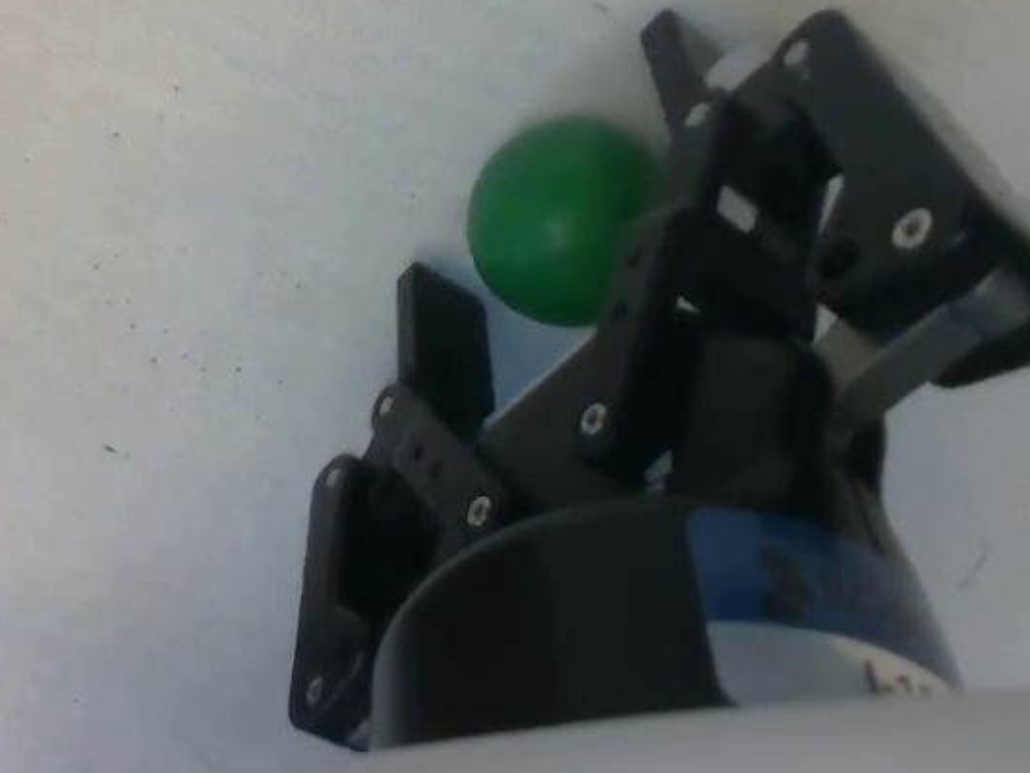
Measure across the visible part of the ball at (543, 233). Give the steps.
True span: about 4.2 cm
Edges: (508, 305), (601, 119)
Span in the image = sqrt((601 - 508)^2 + (305 - 119)^2) = 208 px
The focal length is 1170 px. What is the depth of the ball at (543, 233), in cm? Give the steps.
Depth = focal length * true span / span in the image = 1170 * 4.2 / 208 = 23.6 cm
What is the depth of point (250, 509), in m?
0.335
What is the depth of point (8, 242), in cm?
28.1
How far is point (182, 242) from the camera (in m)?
0.279
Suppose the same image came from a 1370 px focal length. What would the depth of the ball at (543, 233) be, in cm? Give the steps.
Depth = focal length * true span / span in the image = 1370 * 4.2 / 208 = 27.7 cm
